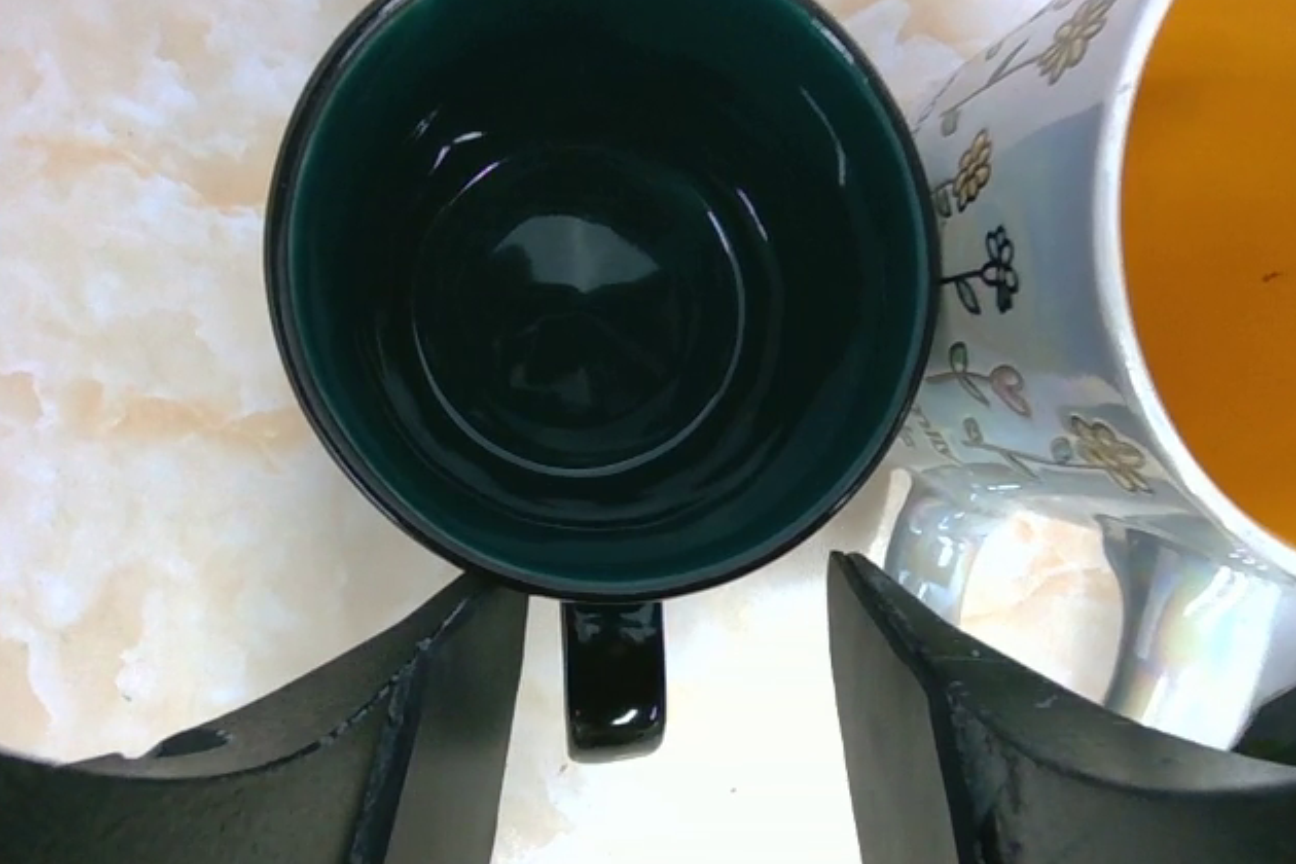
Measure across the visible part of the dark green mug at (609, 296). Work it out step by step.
True span ≈ 8.6 cm
Opposite edges: (367, 492), (878, 80)
Span in the image = √((878 - 367)² + (492 - 80)²) = 656 px
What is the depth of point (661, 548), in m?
0.130
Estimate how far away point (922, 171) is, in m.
0.119
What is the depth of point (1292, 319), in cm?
16.1
